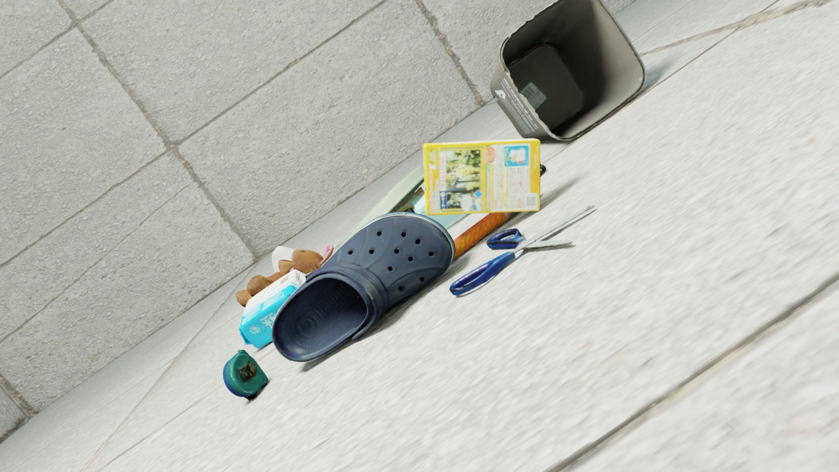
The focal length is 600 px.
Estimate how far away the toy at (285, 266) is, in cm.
117.9
